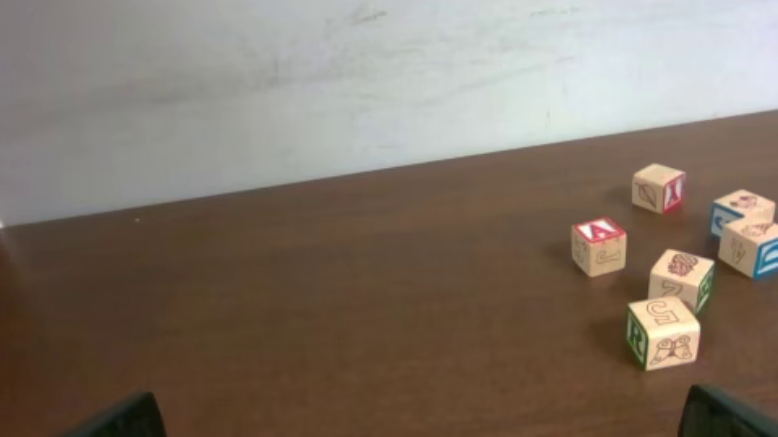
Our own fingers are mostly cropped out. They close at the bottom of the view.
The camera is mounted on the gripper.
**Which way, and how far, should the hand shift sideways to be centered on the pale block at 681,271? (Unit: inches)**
6.5 in right

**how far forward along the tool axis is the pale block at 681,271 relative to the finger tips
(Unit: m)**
approximately 0.222 m

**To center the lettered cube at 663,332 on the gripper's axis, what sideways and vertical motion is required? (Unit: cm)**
13.5 cm right; 11.0 cm down

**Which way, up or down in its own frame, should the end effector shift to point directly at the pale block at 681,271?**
down

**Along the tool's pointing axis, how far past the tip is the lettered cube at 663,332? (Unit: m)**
approximately 0.171 m

